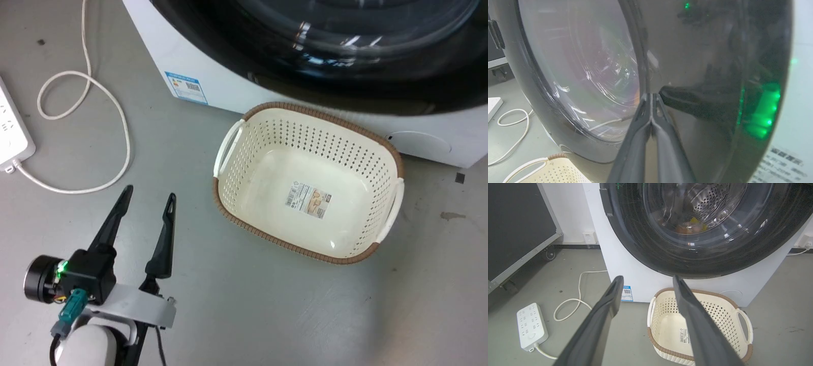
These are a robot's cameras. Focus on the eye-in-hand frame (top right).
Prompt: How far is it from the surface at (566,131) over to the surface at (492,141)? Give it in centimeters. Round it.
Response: I'd say 58 cm.

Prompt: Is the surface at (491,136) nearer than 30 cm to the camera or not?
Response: No.

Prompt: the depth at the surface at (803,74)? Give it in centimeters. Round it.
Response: About 8 cm.

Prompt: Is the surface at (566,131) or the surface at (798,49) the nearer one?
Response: The closer one is the surface at (798,49).

